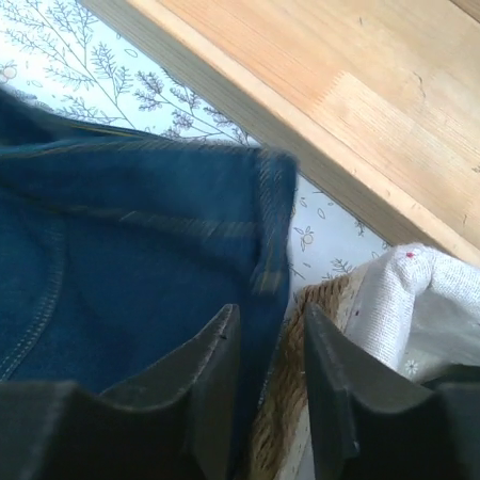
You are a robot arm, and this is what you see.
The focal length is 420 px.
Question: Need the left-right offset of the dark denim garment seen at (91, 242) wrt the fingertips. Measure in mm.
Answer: Best guess: 128 millimeters left.

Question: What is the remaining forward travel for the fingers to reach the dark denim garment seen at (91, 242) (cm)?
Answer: It's 11.5 centimeters.

